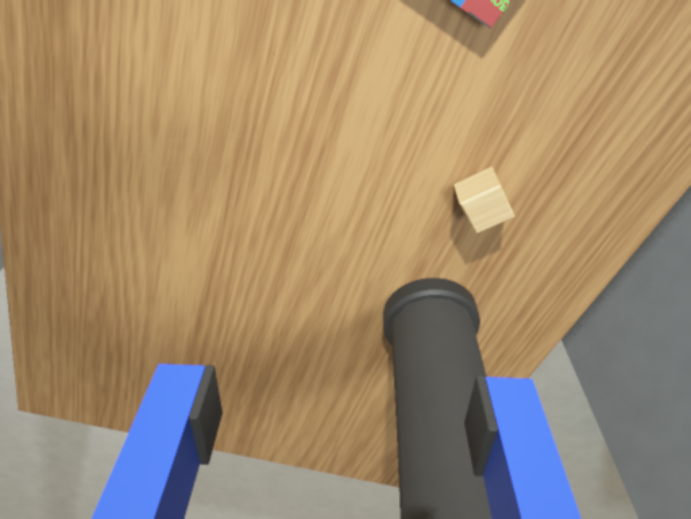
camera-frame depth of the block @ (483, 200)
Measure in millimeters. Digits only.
377
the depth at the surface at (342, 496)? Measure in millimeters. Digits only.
2407
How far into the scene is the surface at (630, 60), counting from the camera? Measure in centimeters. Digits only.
34.5
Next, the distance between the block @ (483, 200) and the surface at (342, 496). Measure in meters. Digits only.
2.343
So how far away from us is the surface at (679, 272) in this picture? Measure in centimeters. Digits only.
83.4
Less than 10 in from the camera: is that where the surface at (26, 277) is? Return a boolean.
False
